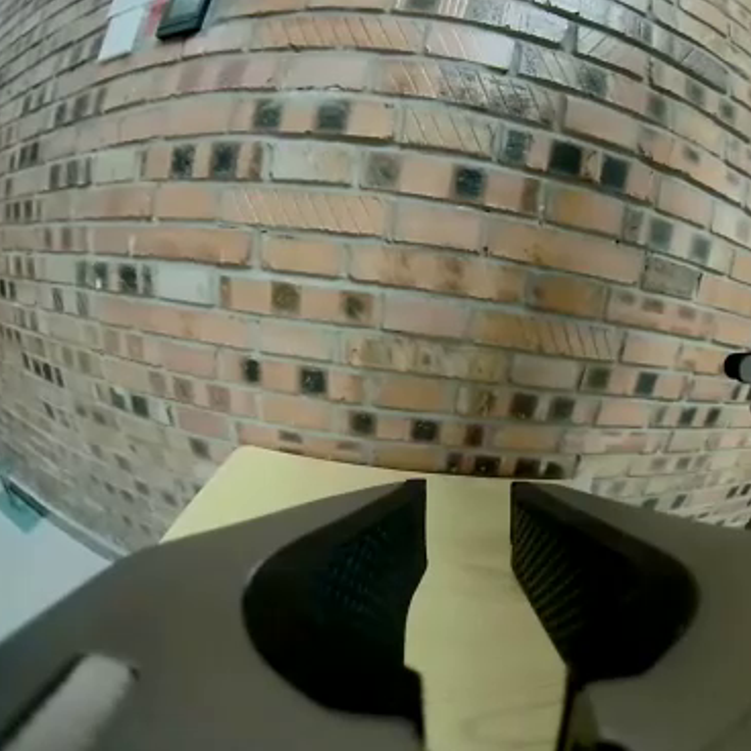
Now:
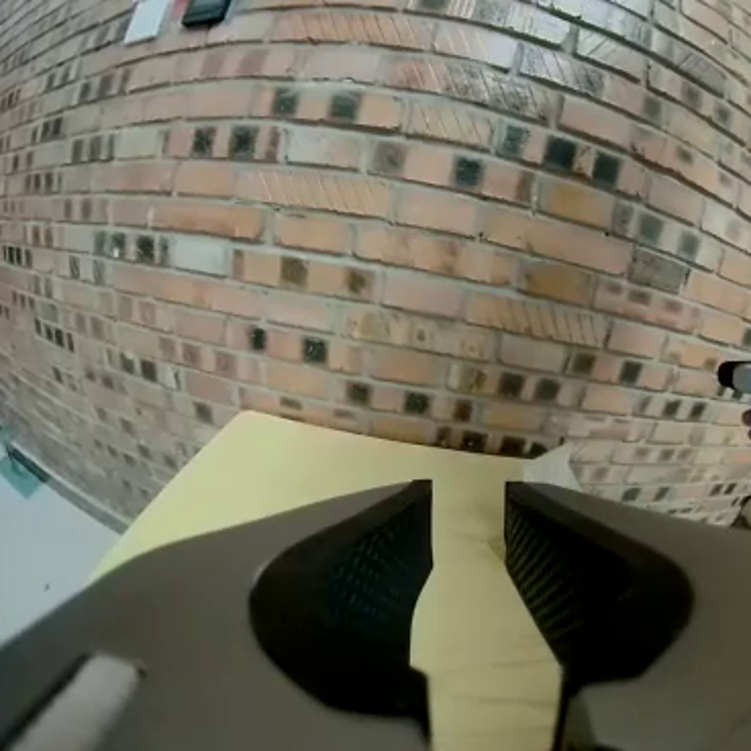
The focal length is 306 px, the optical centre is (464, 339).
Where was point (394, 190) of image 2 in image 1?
[390, 205]
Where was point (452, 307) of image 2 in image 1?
[457, 327]
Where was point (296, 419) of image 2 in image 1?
[297, 452]
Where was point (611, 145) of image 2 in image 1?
[617, 148]
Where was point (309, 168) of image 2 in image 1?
[296, 185]
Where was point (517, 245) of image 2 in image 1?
[524, 259]
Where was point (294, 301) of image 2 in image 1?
[288, 328]
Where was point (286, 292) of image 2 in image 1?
[279, 320]
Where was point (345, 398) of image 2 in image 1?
[348, 429]
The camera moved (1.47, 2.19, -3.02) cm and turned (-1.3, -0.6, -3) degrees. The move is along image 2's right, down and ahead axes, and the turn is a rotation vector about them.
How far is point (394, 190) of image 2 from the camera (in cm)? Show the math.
Same point in image 1: (390, 205)
Lens distortion: too large to triangulate
Estimated depth ≈ 39.4 cm
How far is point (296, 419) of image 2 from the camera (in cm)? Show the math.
Same point in image 1: (297, 452)
Lens distortion: too large to triangulate
Estimated depth ≈ 50.4 cm
